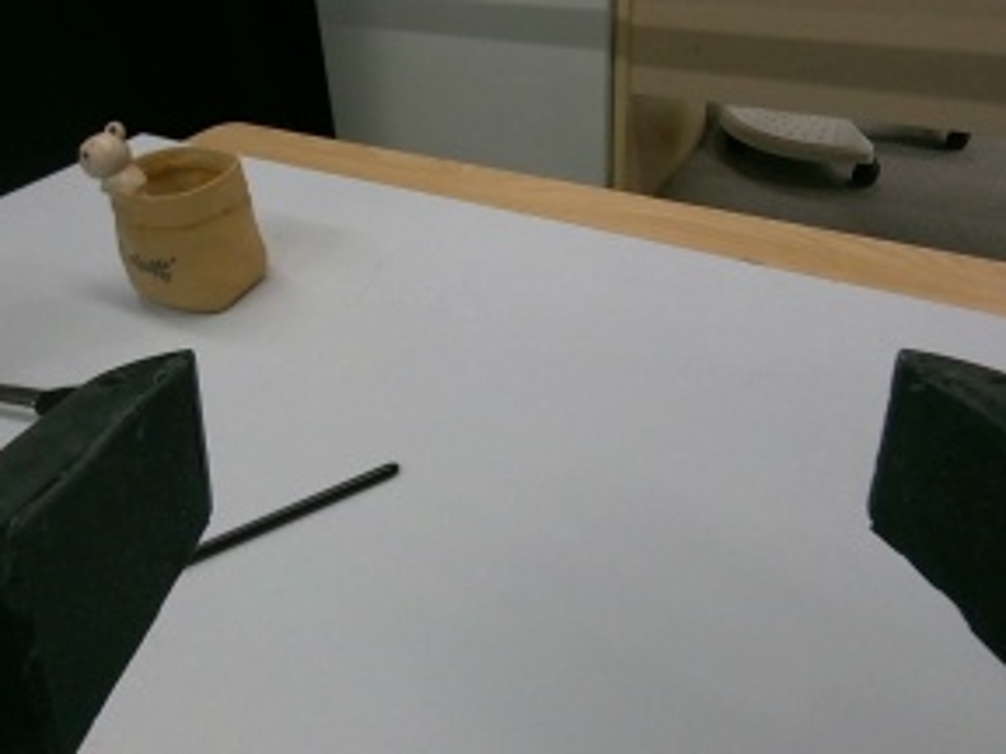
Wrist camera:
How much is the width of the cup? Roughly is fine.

About 0.08 m

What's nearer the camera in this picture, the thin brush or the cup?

The thin brush

